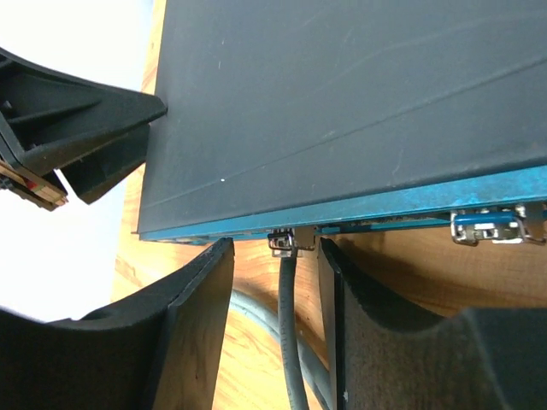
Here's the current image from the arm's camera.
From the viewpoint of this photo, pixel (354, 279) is 100 millimeters away.
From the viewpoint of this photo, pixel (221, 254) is 128 millimeters away.
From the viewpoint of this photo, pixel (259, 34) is 135 millimeters away.
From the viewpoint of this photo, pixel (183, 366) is 79 millimeters away.
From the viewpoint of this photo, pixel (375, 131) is 79 millimeters away.
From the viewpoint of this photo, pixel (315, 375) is 138 millimeters away.
